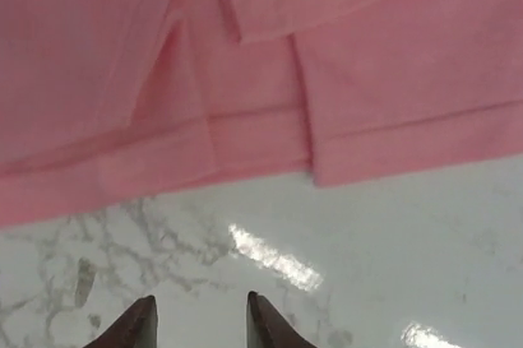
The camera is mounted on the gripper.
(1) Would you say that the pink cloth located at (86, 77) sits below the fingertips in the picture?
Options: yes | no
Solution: no
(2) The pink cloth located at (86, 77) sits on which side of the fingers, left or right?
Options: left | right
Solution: left
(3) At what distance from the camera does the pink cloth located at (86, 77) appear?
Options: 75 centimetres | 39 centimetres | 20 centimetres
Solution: 20 centimetres
